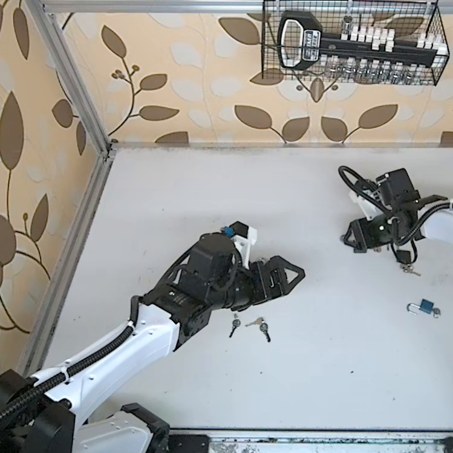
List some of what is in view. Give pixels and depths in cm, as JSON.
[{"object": "black tool set in basket", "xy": [302, 42], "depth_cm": 85.9}, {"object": "blue padlock", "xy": [423, 307], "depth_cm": 92.7}, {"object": "back wire basket", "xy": [348, 32], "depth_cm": 83.5}]
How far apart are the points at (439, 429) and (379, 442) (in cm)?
10.9
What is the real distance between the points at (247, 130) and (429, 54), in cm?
55.5
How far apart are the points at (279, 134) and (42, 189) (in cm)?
60.3
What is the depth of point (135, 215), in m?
1.089
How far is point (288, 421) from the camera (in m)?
0.799
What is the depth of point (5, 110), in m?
0.860
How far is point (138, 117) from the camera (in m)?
1.205
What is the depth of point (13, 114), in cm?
89.0
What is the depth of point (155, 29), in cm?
100.0
